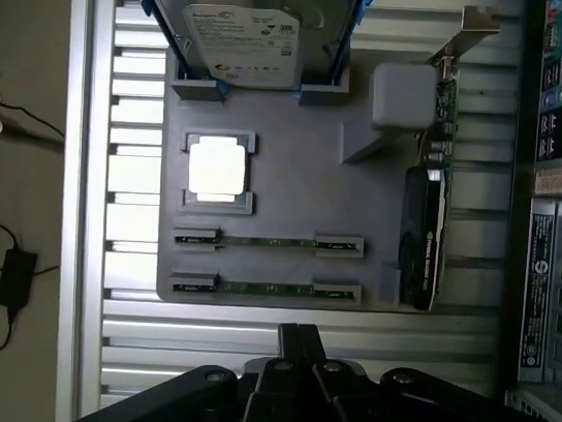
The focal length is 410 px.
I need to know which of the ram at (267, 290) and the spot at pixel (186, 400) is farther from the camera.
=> The ram at (267, 290) is the more distant one.
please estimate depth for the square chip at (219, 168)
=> Somewhere near 31.0 cm.
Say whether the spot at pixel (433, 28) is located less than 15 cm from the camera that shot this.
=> No.
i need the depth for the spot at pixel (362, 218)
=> I'd estimate 32.4 cm.
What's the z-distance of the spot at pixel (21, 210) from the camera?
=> It's roughly 117.2 cm from the lens.
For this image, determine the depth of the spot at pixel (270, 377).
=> Around 10.3 cm.
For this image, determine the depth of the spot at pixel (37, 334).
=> It's about 117.6 cm away.
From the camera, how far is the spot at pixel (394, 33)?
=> That's 33.6 cm.
